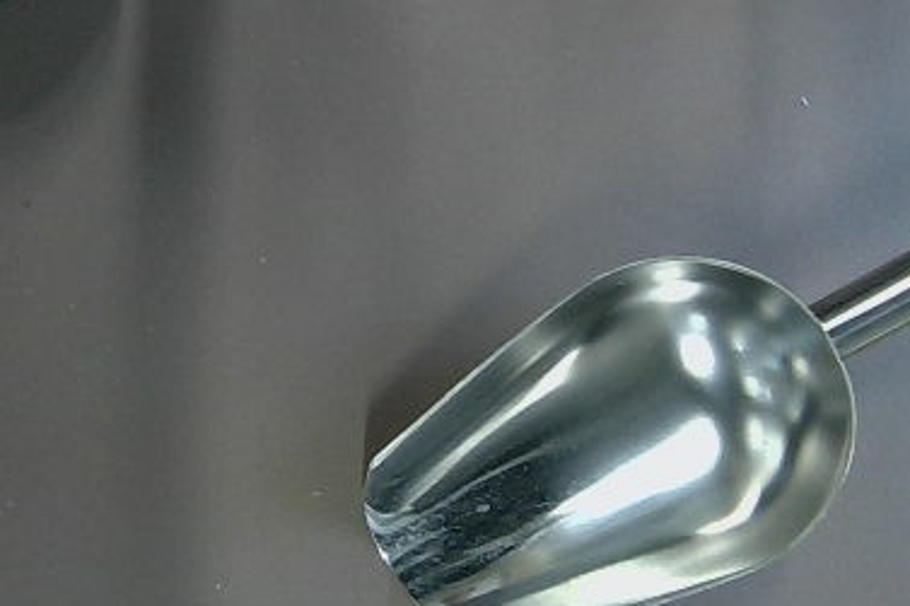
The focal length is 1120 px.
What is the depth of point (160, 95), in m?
0.359
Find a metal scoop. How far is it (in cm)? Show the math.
Location: (650, 440)
Opposite edges: (716, 262), (805, 530)
Apparent size = √((805 − 716)² + (530 − 262)²) = 282 px
Physical size ≈ 8.2 cm
Distance from the camera = focal length × physical size ÷ apparent size = 1120 × 8.2 ÷ 282 = 32.6 cm
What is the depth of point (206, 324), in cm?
36.0
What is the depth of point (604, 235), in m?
0.362
